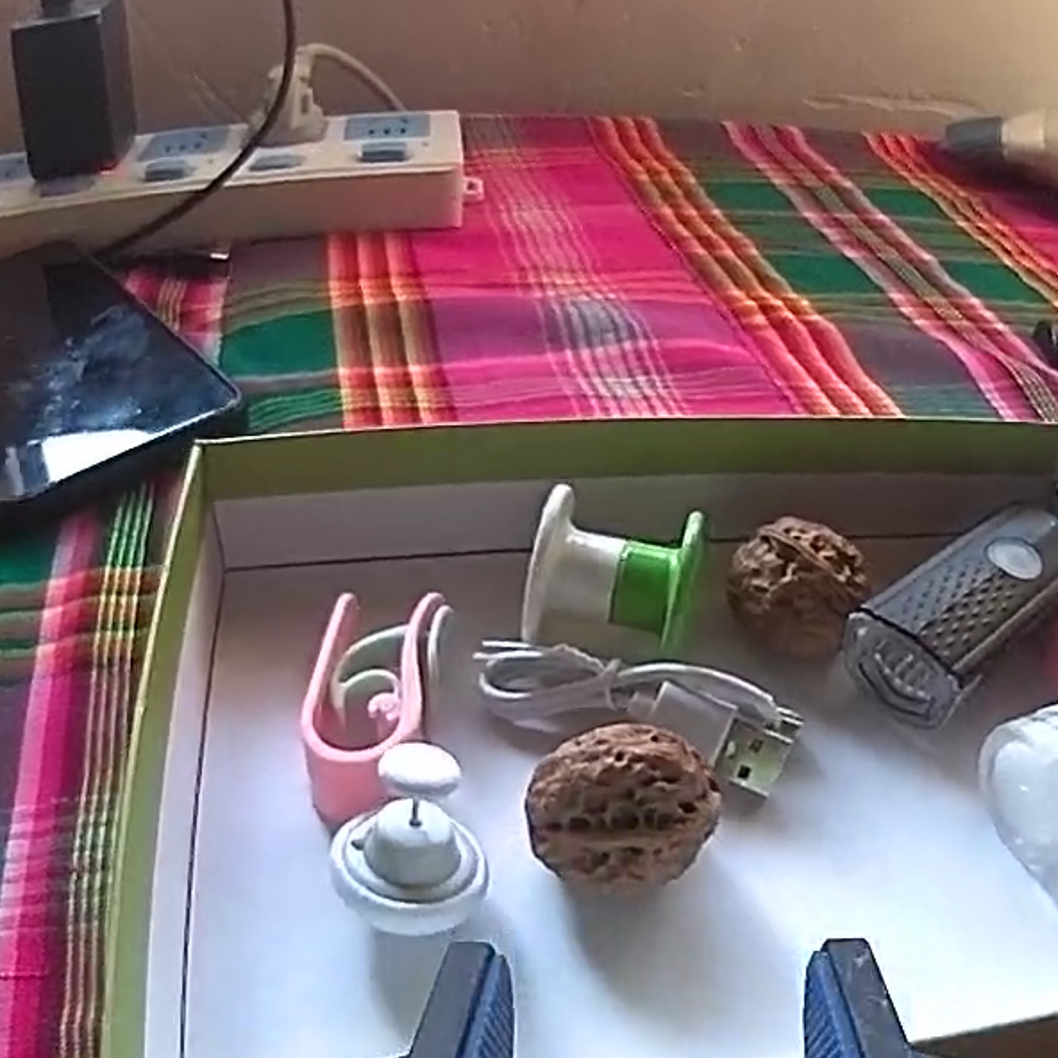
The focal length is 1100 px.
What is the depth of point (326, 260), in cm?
34.8
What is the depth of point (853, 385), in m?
0.325
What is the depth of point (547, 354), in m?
0.314
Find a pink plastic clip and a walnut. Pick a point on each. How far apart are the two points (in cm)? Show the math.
Pink plastic clip: pixel (372, 683), depth: about 19.8 cm
Walnut: pixel (621, 805), depth: about 17.3 cm
Offset across the image: about 5.0 cm
Depth offset = 19.8 - 17.3 = 2.5 cm
Total distance = sqrt(offset across the image^2 + depth offset^2) = sqrt(5.0^2 + 2.5^2) = 5.6 cm
